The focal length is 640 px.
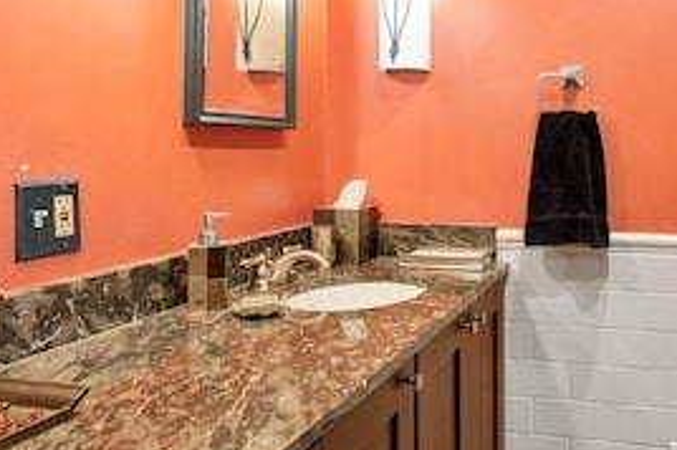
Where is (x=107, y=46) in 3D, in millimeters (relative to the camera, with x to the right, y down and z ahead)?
(-394, -333, 1302)

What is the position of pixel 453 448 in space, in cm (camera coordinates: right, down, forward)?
(26, 47, 138)

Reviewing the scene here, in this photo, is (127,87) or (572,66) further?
(572,66)

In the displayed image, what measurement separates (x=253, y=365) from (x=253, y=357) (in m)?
0.04

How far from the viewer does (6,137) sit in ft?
3.80

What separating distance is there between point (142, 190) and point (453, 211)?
83 centimetres

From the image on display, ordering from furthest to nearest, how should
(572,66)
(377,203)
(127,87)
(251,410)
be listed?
(377,203)
(572,66)
(127,87)
(251,410)

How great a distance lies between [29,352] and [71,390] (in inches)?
10.7

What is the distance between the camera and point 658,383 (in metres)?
1.62

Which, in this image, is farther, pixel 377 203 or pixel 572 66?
pixel 377 203

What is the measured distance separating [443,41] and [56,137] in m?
1.02

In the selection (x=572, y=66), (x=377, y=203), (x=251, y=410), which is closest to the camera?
(x=251, y=410)

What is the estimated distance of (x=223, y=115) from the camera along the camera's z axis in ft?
5.06

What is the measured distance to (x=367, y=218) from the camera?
187 centimetres

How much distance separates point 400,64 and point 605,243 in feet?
2.53

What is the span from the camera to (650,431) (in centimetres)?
163

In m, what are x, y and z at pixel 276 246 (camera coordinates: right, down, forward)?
(-0.13, 0.05, 1.76)

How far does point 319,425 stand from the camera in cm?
81

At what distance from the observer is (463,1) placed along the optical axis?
5.82 ft

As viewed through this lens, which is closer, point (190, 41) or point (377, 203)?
point (190, 41)

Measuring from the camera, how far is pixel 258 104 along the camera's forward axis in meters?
1.67

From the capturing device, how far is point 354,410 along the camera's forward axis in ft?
3.10

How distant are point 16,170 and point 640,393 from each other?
149cm
